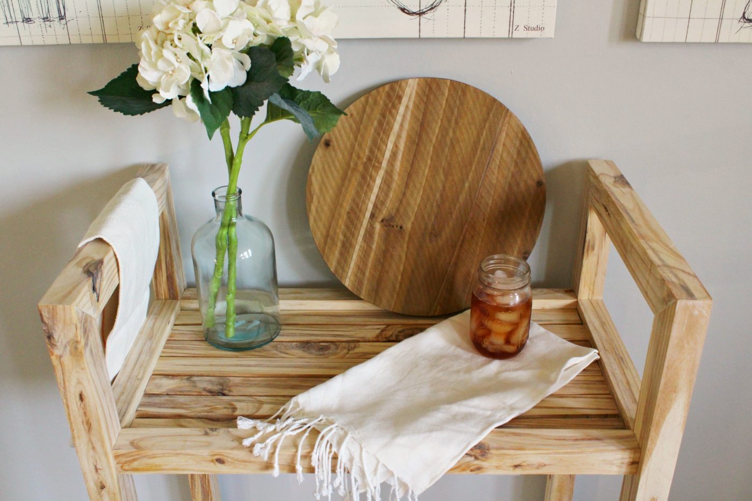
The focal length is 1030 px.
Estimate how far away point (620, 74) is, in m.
1.379
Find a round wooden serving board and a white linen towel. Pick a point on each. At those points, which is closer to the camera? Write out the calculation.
Round wooden serving board: at (424, 193), depth ≈ 141.9 cm
White linen towel: at (415, 407), depth ≈ 124.4 cm
Depths: 124.4 < 141.9
Answer: white linen towel
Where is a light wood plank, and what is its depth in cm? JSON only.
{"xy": [479, 458], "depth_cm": 119.2}
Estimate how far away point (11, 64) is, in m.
1.397
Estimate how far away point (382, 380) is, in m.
1.300
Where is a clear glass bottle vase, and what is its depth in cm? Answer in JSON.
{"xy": [246, 279], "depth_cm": 138.5}
